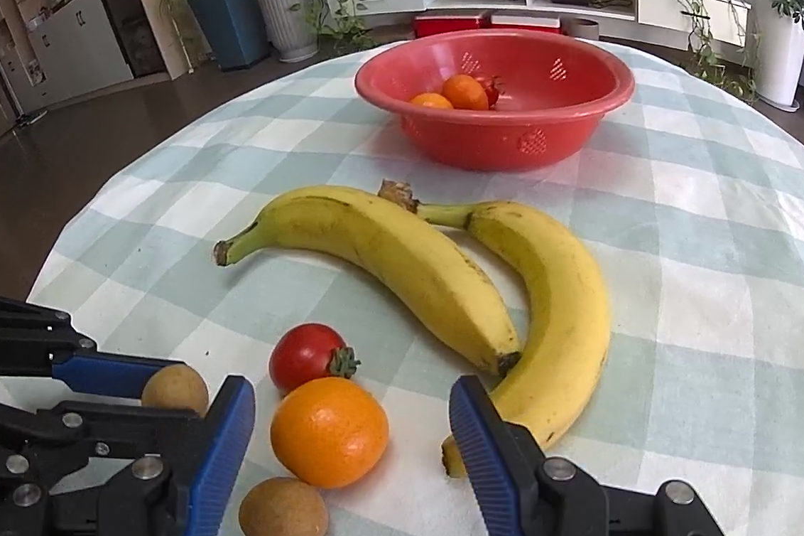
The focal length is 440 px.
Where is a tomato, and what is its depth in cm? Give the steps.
Location: (310, 352)
Edges: (269, 365), (346, 345)
Apparent size = √((346 − 269)² + (365 − 345)²) = 80 px
Physical size ≈ 3.1 cm
Distance from the camera = focal length × physical size ÷ apparent size = 440 × 3.1 ÷ 80 = 17.1 cm
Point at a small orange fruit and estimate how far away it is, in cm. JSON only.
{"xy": [459, 89], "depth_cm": 28.9}
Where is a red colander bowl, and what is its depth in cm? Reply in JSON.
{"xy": [558, 83], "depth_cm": 29.9}
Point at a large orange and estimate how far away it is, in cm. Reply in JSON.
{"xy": [329, 426], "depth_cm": 12.9}
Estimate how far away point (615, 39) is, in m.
1.62
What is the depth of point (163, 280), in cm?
25.3
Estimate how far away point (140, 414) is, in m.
0.13
